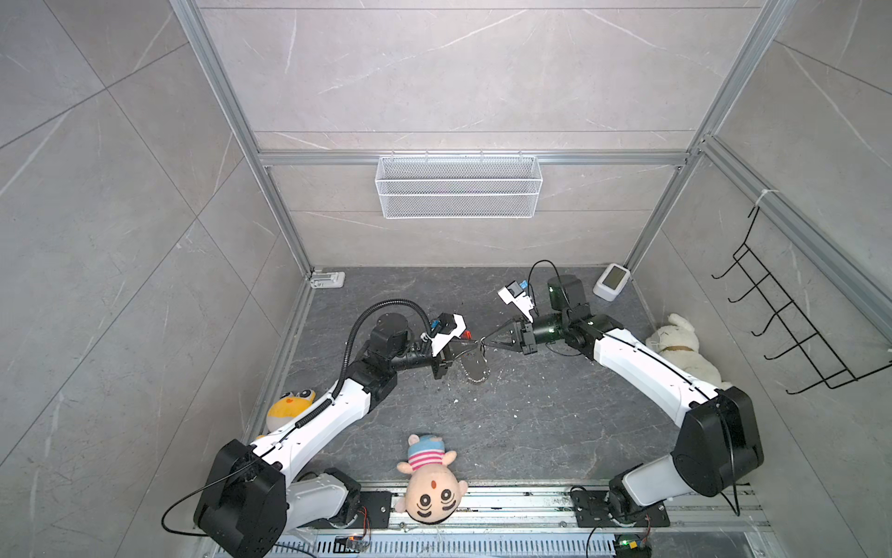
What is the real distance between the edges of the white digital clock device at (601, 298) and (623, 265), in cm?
16.0
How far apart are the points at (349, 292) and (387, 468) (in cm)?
58.8
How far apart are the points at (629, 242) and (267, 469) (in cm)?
122.3
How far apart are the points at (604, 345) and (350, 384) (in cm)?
43.8
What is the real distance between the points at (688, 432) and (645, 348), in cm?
14.2
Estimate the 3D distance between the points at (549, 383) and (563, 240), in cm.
51.4
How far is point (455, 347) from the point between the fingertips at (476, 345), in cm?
6.4
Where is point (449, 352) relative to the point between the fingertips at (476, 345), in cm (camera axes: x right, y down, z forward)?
-5.7, 0.6, -5.7
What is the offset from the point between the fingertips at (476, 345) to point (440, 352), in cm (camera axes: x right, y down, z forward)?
-7.6, 0.4, -7.0
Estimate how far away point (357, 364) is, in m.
0.618
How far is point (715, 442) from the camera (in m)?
0.428
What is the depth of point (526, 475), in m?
0.801
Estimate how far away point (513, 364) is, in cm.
98.7
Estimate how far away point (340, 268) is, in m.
1.244
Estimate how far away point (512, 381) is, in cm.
95.0
